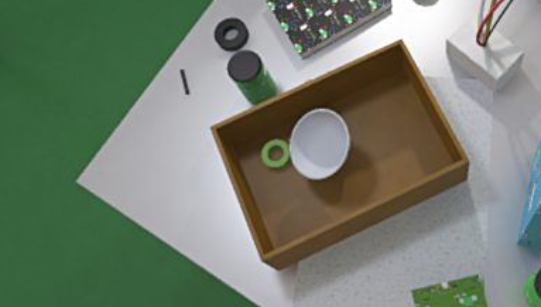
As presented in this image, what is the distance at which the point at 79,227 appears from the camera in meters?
2.321

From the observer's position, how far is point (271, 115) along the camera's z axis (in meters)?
1.239

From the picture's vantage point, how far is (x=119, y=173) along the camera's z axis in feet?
4.461

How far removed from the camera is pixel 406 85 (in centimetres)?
126.4

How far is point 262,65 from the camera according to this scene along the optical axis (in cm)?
122.2

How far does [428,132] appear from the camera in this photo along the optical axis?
1225mm

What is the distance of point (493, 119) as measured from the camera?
1204 millimetres

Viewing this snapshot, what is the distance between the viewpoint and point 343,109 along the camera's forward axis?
1.281m

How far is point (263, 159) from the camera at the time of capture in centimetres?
127.0
